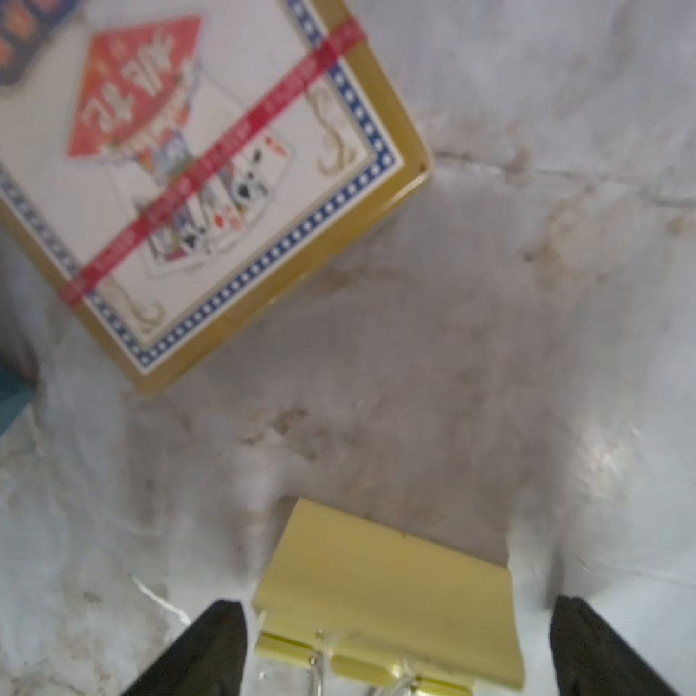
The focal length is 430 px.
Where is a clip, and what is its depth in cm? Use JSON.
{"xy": [387, 579], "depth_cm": 8.4}
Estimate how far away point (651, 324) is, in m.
0.080
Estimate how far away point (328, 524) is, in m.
0.091
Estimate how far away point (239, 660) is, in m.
0.093
